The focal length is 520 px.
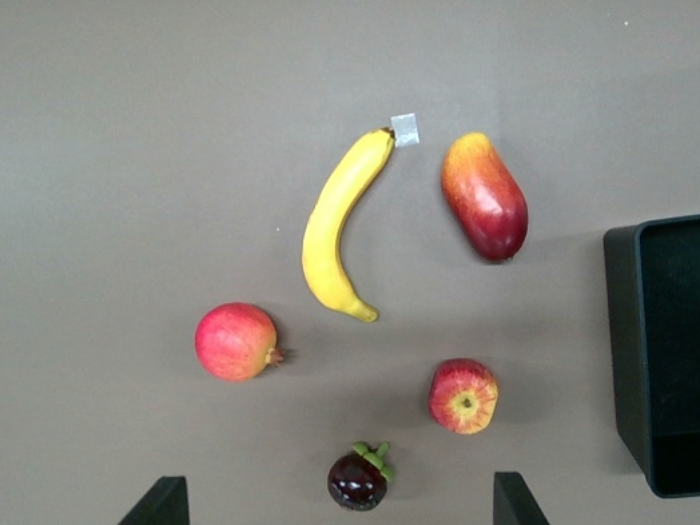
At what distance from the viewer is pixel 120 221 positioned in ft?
1.832

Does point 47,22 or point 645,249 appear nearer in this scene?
point 645,249

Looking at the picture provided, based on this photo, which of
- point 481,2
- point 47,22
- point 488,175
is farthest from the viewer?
point 47,22

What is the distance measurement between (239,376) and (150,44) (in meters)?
0.342

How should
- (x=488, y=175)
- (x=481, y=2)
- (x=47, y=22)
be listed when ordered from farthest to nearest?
(x=47, y=22)
(x=481, y=2)
(x=488, y=175)

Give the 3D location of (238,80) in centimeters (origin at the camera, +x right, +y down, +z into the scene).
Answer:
(-11.0, -18.0, 52.9)

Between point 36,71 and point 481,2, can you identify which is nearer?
point 481,2

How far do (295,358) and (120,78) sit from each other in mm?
337

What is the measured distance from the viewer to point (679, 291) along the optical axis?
19.51 inches

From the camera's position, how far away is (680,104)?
0.481 m

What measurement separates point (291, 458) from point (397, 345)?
0.174 meters

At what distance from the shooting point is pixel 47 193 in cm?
56.5

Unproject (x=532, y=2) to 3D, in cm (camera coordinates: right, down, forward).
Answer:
(17.2, -24.5, 48.9)

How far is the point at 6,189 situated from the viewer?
1.871 feet

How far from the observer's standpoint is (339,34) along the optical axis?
51.3 centimetres

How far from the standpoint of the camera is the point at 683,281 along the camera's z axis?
1.622 feet

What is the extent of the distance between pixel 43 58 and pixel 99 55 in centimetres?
5.9

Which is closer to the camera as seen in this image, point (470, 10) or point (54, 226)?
point (470, 10)

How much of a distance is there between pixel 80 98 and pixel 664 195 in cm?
59.3

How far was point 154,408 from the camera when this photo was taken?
0.575 meters

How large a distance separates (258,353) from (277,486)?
7.02 inches

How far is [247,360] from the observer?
0.490m

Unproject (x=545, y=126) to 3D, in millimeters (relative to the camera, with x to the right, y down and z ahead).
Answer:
(190, -132, 498)
